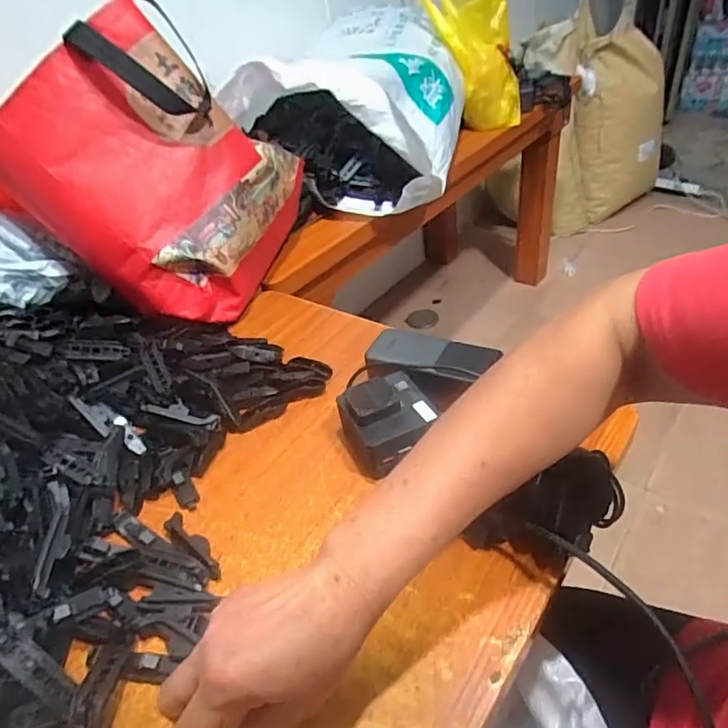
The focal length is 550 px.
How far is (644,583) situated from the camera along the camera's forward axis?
1016 mm

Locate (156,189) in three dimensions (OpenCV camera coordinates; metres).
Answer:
(-0.232, -0.196, 0.641)

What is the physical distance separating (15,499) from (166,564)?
0.137m

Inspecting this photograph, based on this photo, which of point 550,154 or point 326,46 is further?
point 550,154

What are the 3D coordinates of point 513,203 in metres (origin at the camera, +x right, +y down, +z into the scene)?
(0.562, -0.596, 2.037)

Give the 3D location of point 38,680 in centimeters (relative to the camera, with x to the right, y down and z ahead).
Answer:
(-20.4, 20.0, 34.6)

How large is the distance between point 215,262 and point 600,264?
1584mm

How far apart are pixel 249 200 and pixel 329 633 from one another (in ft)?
1.778

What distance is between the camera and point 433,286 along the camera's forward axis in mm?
1880

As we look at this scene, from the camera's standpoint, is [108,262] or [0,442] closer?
[0,442]

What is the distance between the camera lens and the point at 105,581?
0.407 m

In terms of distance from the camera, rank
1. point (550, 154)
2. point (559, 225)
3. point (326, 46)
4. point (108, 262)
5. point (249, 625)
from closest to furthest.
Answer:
1. point (249, 625)
2. point (108, 262)
3. point (326, 46)
4. point (550, 154)
5. point (559, 225)

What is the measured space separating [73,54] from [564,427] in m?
0.635

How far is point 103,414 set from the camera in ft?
1.802

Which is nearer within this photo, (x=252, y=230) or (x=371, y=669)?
(x=371, y=669)

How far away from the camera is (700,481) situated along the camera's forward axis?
1.062 metres

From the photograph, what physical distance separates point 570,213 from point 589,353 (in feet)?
6.572

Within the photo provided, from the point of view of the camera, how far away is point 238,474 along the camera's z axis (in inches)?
19.96

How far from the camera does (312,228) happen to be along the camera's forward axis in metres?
0.917

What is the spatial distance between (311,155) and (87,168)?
0.414 m

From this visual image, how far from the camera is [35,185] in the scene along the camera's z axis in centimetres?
62.8

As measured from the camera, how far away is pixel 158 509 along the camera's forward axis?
488mm

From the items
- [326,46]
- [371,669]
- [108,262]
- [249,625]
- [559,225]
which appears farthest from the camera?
[559,225]
